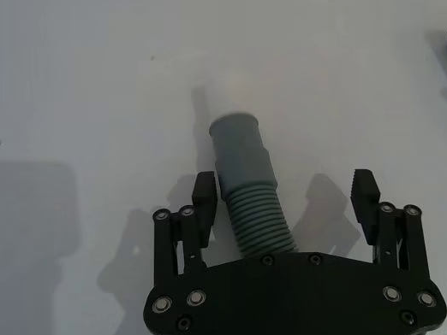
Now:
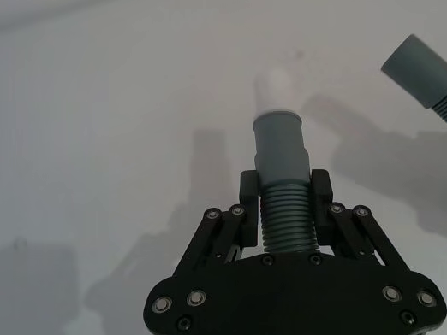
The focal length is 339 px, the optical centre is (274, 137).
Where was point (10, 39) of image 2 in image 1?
out of view
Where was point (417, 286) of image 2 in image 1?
on the gripper
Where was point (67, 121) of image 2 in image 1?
[68, 29]
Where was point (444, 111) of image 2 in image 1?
moved
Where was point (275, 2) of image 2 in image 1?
out of view
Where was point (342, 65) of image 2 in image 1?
[389, 15]
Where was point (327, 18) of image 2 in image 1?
out of view
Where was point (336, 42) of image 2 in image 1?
out of view
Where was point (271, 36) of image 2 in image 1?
out of view
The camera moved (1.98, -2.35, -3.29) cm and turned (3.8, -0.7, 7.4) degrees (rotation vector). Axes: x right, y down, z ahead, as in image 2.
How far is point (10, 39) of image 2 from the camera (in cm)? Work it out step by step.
Match in image 1: out of view, so can't triangulate
Depth ~ 27.2 cm
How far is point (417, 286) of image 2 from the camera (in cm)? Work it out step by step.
Match in image 1: it moves with the camera, so can't triangulate
Depth ~ 9.9 cm
